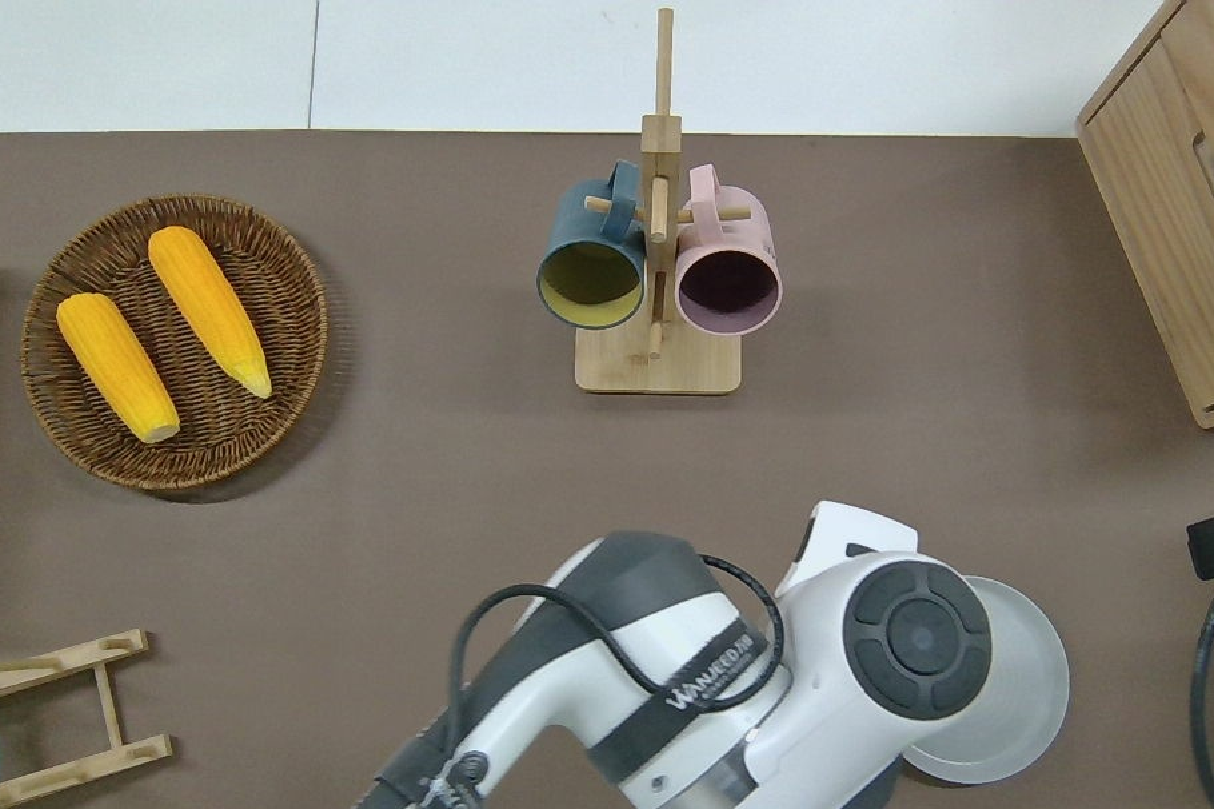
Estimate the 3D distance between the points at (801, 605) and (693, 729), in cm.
8.3
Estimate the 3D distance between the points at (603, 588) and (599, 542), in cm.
3.1
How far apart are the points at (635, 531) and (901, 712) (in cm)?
14.9
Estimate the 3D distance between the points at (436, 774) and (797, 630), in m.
0.172
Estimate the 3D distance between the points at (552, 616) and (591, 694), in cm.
3.9
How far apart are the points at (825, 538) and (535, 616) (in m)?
0.199
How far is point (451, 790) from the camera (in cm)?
37.5
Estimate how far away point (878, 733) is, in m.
0.384
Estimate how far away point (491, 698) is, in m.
0.394
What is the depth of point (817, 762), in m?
0.392
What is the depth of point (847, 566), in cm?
42.2
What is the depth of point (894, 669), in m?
0.382
